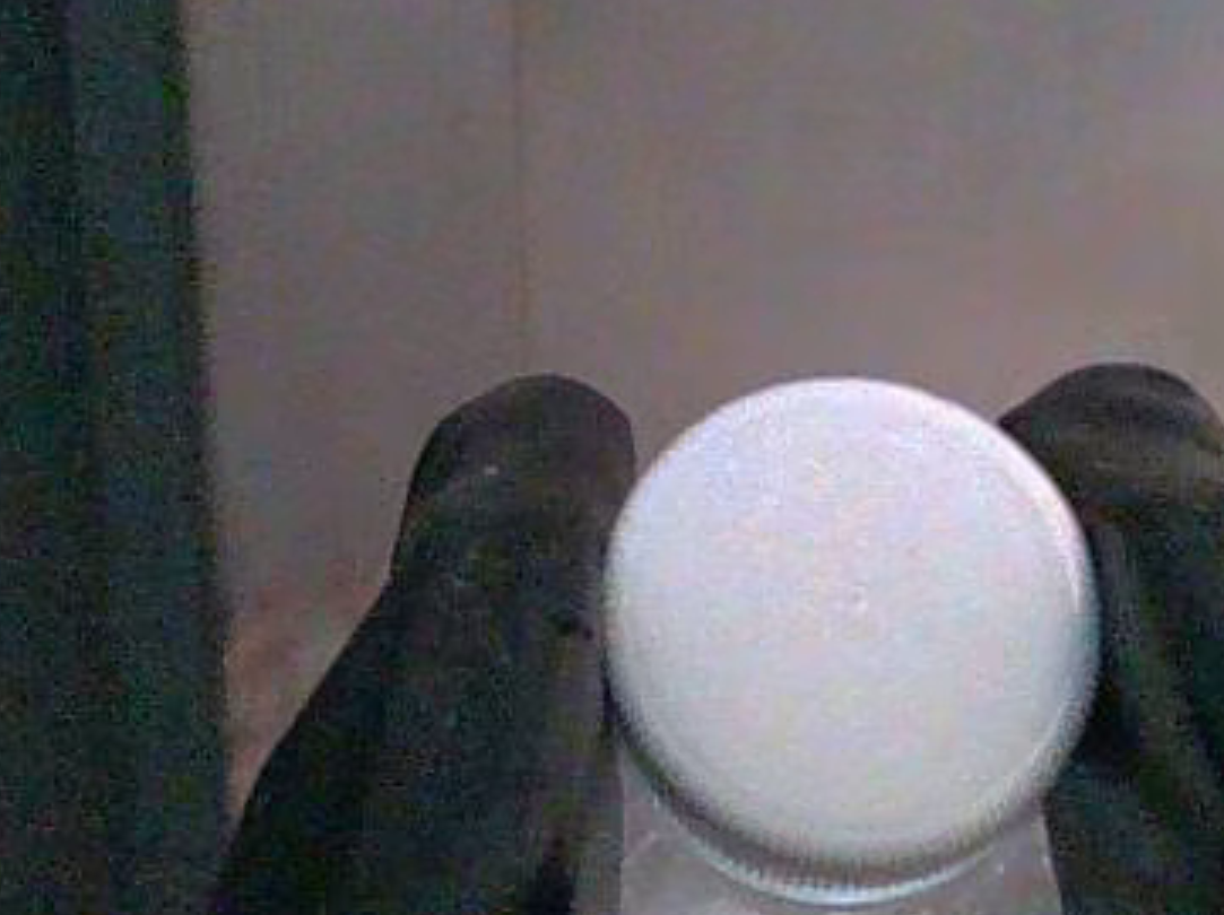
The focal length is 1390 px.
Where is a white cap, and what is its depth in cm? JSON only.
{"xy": [852, 591], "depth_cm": 7.6}
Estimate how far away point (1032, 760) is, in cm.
7.3
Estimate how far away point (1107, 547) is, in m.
0.077
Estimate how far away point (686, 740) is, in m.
0.074
